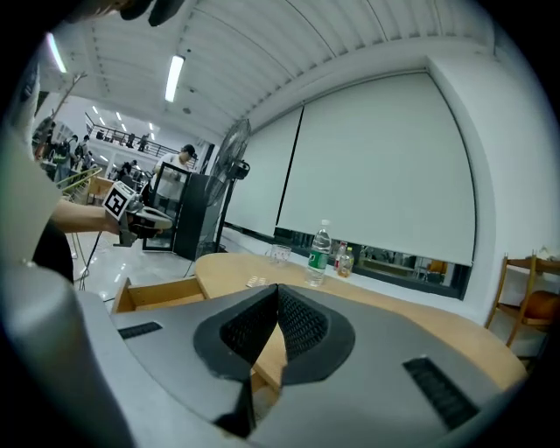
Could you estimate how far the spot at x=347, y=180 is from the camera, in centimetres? 104.2 cm.
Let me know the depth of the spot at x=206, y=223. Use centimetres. The spot at x=206, y=223 sits about 148.5 cm away.
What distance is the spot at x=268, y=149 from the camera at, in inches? Somewhere near 78.3 in.
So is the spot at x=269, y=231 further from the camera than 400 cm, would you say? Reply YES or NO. NO.
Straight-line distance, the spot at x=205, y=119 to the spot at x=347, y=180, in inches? Around 145.3 in.
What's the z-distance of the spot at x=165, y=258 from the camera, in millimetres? 1191 mm from the camera.
